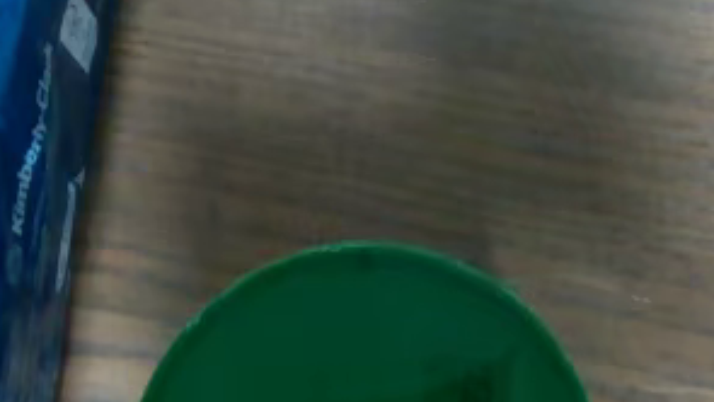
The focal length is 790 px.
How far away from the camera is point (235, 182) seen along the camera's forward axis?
0.659 ft

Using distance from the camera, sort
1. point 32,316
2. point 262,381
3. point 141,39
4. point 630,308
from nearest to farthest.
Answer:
point 262,381 → point 32,316 → point 630,308 → point 141,39

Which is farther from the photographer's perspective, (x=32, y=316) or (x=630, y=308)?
(x=630, y=308)

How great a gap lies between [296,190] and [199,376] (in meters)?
0.096

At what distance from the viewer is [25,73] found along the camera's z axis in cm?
15.7

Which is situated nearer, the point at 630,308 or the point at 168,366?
the point at 168,366

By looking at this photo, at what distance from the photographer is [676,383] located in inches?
7.29

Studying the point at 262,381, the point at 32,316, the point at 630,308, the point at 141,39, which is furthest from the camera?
the point at 141,39

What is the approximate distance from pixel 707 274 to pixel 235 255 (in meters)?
0.117

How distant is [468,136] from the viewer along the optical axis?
7.93 inches

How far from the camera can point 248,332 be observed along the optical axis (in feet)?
0.358

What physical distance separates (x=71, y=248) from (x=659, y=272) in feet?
0.470

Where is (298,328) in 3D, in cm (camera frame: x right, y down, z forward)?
(-0.8, 1.8, 10.9)

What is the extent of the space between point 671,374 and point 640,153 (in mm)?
56

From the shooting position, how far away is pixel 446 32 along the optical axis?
0.682ft

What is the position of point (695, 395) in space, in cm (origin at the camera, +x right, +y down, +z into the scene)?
(8.2, 4.7, 18.4)

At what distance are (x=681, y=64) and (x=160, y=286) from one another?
0.145 metres

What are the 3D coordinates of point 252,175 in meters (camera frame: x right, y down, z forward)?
(-0.026, -0.006, 0.201)

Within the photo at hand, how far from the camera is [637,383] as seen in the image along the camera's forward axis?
0.186 m

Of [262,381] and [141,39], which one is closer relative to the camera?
[262,381]

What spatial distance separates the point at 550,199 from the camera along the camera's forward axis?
0.197 m

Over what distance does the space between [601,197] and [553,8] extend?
52 mm

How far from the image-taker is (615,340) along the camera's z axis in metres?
0.188
